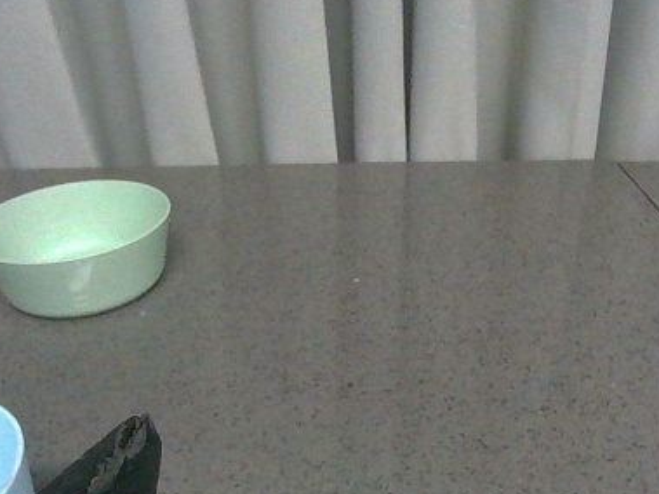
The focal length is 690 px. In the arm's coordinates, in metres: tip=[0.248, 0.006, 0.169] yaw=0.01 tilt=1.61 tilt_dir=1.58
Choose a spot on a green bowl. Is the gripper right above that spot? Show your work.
Green bowl: at (42, 249)
Where the gripper would land: below the image
Offset right in the image ~ -0.228 m
Offset up in the image ~ 0.338 m
Image right, in the arm's axes = (cos(yaw), sin(yaw)) = (cos(0.01), sin(0.01)) = (1.000, 0.010)
Image up, in the arm's axes = (-sin(yaw), cos(yaw)) = (-0.010, 1.000)
Move = offset right * image right + offset up * image up = -0.228 * (1.000, 0.010) + 0.338 * (-0.010, 1.000) = (-0.231, 0.336) m
Target = tip + move = (0.248, 0.006) + (-0.231, 0.336) = (0.017, 0.342) m
Distance to move = sqrt((-0.231)**2 + 0.336**2) = 0.408 m
Lined up (within 0.02 m)? 0.408 >= 0.02, so no
